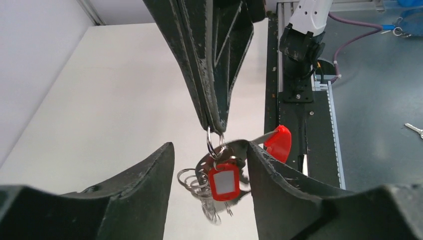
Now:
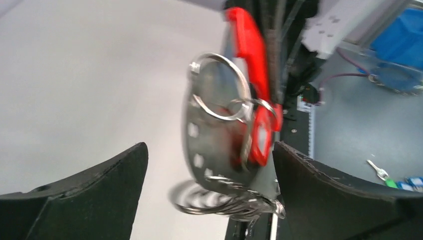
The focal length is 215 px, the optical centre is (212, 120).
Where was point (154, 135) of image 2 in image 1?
[181, 149]
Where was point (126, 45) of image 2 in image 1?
[144, 77]
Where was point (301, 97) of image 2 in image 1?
[314, 76]
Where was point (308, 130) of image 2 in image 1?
[328, 108]
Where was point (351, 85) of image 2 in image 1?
[371, 47]
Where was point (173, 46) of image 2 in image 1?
hidden
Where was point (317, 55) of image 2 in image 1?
[314, 34]
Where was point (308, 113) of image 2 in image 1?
[325, 91]
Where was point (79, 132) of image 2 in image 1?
[121, 160]
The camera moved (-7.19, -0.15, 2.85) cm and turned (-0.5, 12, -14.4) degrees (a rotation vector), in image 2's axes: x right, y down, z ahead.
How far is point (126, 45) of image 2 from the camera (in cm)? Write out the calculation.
Match in image 1: (144, 77)
Lens distortion: small
With the camera's turn undone = (144, 77) rotated by (0.5, -12, 14.4) degrees = (105, 48)
Disparity in x = 105 - 126 = -21 px
Pixels from centre = 105 - 212 = -107 px
Depth = (focal length · move right - pixels from centre · move ahead) / disparity = (215 · (-7.19) - (-107) · 2.85) / (-21) = (-1545.85 - (-304.95)) / (-21) = -1240.9 / (-21) = 59.1 cm
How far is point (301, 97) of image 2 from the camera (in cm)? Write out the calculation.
Match in image 1: (314, 76)
Lens distortion: small
With the camera's turn undone = (314, 76) rotated by (0.5, -12, 14.4) degrees = (271, 97)
Disparity in x = 271 - 301 = -30 px
Pixels from centre = 271 - 212 = 59 px
Depth = (focal length · move right - pixels from centre · move ahead) / disparity = (215 · (-7.19) - 59 · 2.85) / (-30) = (-1545.85 - 168.15) / (-30) = -1714 / (-30) = 57.1 cm
